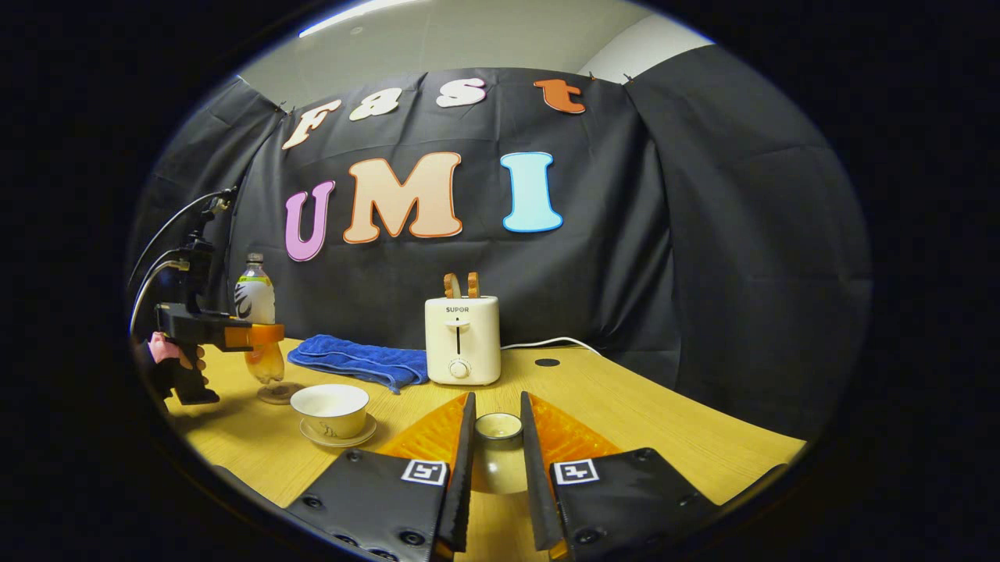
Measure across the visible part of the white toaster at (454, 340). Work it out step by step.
Actual size ≈ 13.4 cm
Opposite edges: (426, 342), (499, 339)
Size in pixels = √((499 - 426)² + (342 - 339)²) = 73 px
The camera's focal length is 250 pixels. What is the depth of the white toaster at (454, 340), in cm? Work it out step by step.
Distance from the camera = focal length · actual size / size in pixels = 250 · 13.4 / 73 = 45.9 cm
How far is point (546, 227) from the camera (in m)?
0.745
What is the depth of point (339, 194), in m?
0.735
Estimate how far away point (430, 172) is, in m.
0.747
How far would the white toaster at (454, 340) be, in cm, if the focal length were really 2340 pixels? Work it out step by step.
Distance from the camera = focal length · actual size / size in pixels = 2340 · 13.4 / 73 = 429.5 cm
